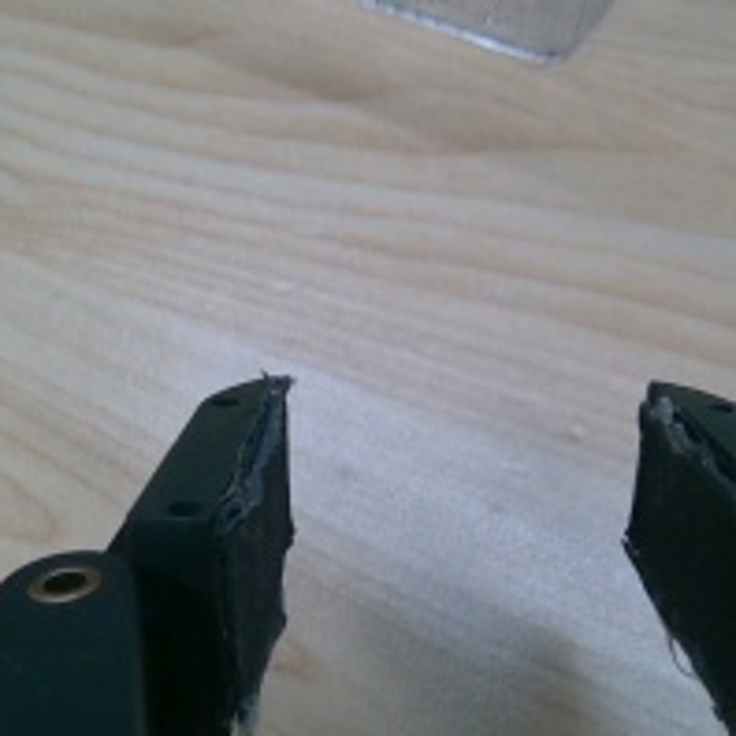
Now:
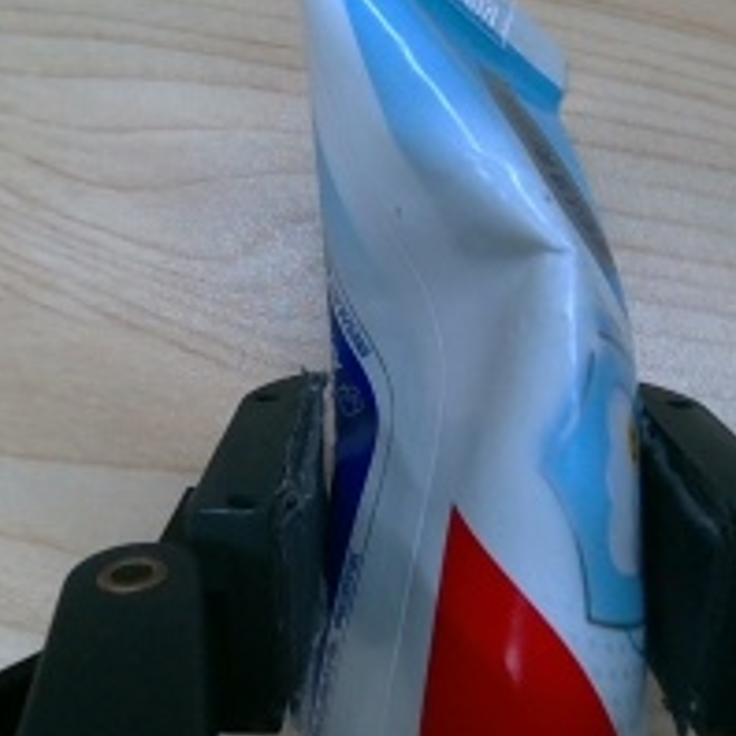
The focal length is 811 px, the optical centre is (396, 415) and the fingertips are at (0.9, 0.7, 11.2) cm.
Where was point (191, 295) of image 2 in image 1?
out of view
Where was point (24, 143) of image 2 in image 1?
[652, 81]
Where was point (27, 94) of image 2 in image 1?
[649, 60]
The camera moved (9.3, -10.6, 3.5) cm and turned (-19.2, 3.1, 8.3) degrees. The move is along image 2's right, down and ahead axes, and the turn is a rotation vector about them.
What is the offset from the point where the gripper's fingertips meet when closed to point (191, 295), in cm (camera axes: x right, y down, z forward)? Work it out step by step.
In image 1: out of view, so can't triangulate
Depth ≈ 11.8 cm
Right of the camera = (x − centre x) × depth ÷ focal length = (191 − 396) × 11.8 ÷ 811 = -3.0 cm
Down from the camera = (y − centre y) × depth ÷ focal length = (295 − 415) × 11.8 ÷ 811 = -1.7 cm
From the fingertips = (right, down, depth) − fingertips = (-3.0, -1.7, 11.8) − (0.9, 0.7, 11.2) = (-3.9, -2.4, 0.6) cm
Is that point where the fingertips would close? no
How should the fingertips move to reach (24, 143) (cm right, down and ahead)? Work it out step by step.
In image 1: (652, 81)
Lens distortion: small
Corrected for the turn = (652, 81) rotated by (19.2, -3.1, -8.3) degrees = (575, -337)
Parallax in x = 575 − 24 = 551 px
Pixels from centre = 575 − 396 = 179 px
Depth = (focal length × move right − pixels from centre × move ahead) ÷ parallax = (811 × 9.3 − 179 × 3.5) ÷ 551 = (7542.3 − 626.5) ÷ 551 = 6915.8 ÷ 551 = 12.6 cm
Right of the camera = (x − centre x) × depth ÷ focal length = (24 − 396) × 12.6 ÷ 811 = -5.8 cm
Down from the camera = (y − centre y) × depth ÷ focal length = (143 − 415) × 12.6 ÷ 811 = -4.2 cm
From the fingertips = (right, down, depth) − fingertips = (-5.8, -4.2, 12.6) − (0.9, 0.7, 11.2) = (-6.7, -4.9, 1.4) cm
Is that point where the fingertips would close? no
